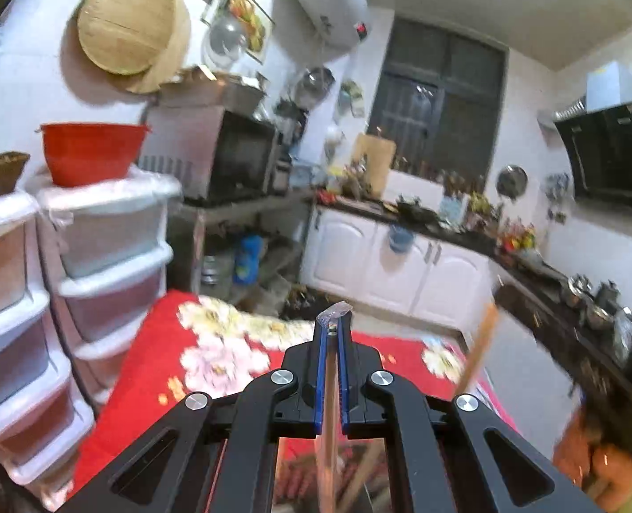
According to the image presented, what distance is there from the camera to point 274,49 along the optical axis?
4.122 ft

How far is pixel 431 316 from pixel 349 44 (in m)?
2.105

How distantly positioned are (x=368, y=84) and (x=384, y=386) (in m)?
2.422

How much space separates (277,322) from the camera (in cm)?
62.7

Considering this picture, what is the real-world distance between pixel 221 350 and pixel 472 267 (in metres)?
1.673

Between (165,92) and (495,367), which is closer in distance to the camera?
(165,92)

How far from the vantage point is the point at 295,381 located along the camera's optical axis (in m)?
0.076

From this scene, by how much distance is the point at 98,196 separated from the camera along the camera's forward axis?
14.06 inches

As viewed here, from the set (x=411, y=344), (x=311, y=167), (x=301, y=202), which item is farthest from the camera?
(x=301, y=202)

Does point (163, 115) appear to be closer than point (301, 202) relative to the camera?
Yes

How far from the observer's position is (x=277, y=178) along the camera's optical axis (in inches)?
44.83

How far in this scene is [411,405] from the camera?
0.062 metres

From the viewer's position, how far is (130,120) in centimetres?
65.2

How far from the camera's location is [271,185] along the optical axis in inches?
43.04

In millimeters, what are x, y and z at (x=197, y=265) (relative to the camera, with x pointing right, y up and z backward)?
(-327, -23, -704)

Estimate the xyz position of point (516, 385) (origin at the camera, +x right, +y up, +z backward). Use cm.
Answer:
(89.3, -58.3, -87.8)

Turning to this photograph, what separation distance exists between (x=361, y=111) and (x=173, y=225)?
1875 millimetres
